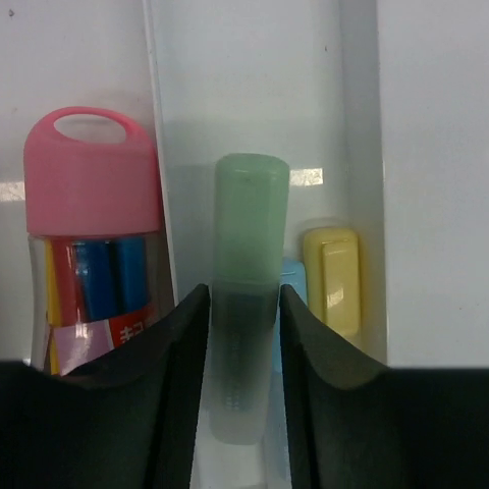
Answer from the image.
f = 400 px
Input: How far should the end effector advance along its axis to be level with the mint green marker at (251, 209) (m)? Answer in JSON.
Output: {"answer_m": 0.019}
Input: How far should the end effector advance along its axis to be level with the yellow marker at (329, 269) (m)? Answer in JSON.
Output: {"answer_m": 0.018}
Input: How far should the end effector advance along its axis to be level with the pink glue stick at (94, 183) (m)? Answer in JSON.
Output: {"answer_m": 0.009}
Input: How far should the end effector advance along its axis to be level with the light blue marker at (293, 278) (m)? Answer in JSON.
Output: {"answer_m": 0.016}
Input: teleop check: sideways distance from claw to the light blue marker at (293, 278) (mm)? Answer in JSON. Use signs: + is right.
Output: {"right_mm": 21}
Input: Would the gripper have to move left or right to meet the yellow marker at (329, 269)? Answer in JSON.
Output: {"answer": "right"}
